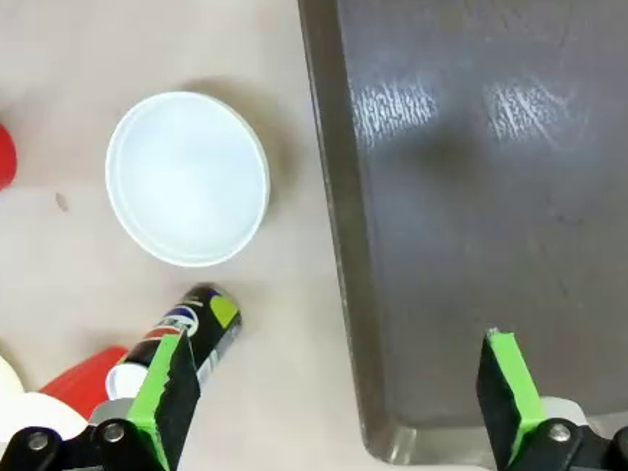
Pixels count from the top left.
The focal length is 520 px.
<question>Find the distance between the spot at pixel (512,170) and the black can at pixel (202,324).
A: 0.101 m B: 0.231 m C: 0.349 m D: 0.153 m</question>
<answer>B</answer>
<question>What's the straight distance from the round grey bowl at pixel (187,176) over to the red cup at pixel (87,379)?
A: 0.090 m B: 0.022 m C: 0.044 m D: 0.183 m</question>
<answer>D</answer>
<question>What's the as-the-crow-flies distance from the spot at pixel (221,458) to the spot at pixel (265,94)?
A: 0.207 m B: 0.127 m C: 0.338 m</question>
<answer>C</answer>
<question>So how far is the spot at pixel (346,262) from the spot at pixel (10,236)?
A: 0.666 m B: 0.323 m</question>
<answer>B</answer>
